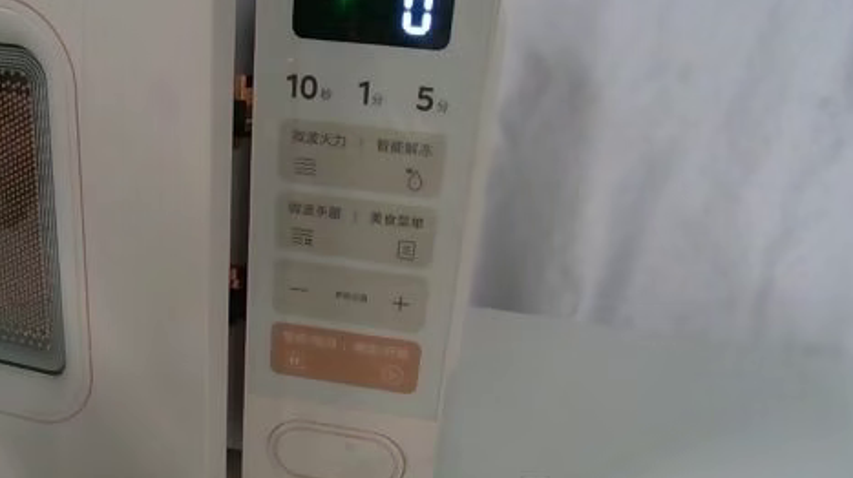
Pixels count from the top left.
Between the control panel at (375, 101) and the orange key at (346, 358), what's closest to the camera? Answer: control panel
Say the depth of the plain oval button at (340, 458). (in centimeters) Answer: 29.5
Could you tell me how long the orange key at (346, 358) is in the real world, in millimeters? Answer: 57
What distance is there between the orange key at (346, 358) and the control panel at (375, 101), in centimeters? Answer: 9.8
